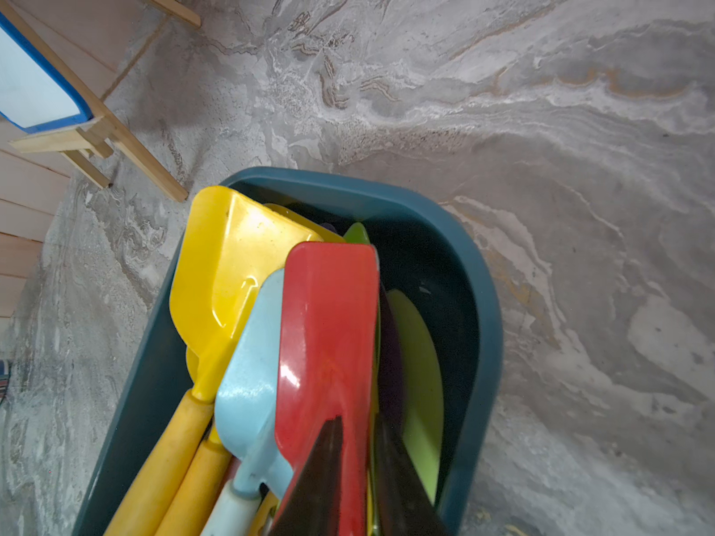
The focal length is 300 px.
The big yellow plastic shovel near (x=239, y=239) is located 10.0 cm from the end effector's fingertips.
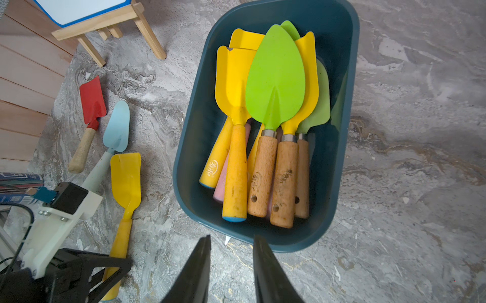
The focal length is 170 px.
The big yellow plastic shovel near (x=125, y=162) is located 26.3 cm from the end effector's fingertips.
